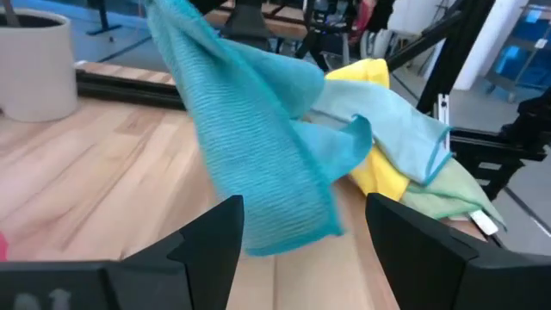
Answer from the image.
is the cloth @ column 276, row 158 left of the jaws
yes
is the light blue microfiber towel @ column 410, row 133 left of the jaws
no
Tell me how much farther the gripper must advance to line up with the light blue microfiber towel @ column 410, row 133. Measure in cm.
33.3 centimeters
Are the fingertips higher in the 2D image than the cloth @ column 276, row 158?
no
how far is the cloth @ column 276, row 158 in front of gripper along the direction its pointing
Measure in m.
0.037 meters
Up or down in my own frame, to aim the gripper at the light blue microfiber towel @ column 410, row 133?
down
